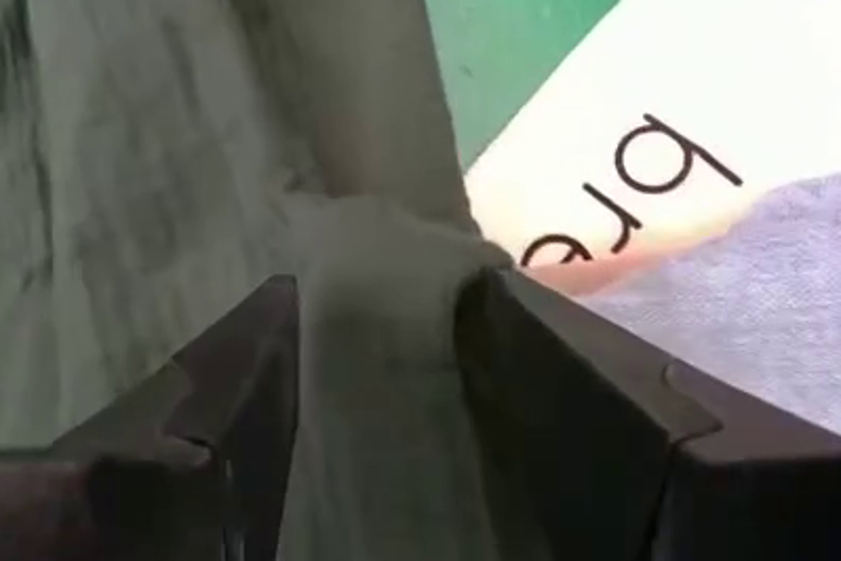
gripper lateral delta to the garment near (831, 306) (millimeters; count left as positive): -92
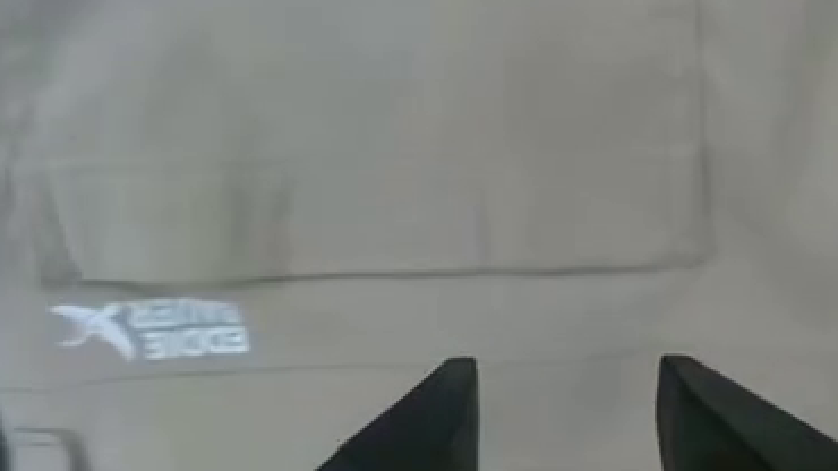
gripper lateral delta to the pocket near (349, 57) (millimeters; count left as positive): 45
